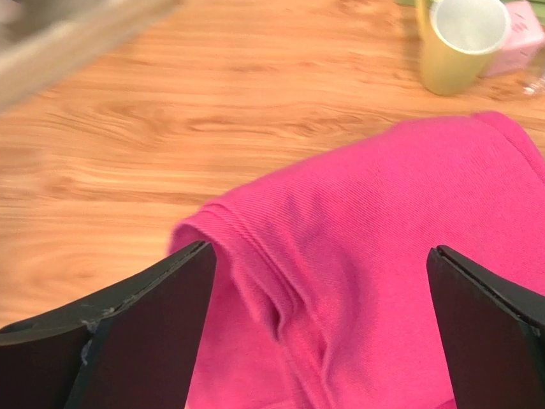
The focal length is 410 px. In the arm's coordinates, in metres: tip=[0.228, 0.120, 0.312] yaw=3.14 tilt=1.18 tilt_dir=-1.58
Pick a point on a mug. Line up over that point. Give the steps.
Mug: at (464, 24)
Where the gripper would land: (322, 289)
Offset right in the picture: about 0.152 m
Offset up in the picture: about 0.284 m
Picture right, in the arm's axes = (cos(yaw), sin(yaw)) = (cos(3.14), sin(3.14)) = (-1.000, 0.002)
Picture up, in the arm's axes = (-sin(yaw), cos(yaw)) = (-0.002, -1.000)
Move = offset right * picture right + offset up * picture up = 0.152 * (-1.000, 0.002) + 0.284 * (-0.002, -1.000) = (-0.153, -0.284) m
Goal = tip + move = (0.228, 0.120) + (-0.153, -0.284) = (0.075, -0.164) m
Distance to move = sqrt((-0.153)^2 + (-0.284)^2) = 0.323 m
Already lined up (within 0.02 m)? 0.323 >= 0.02, so no
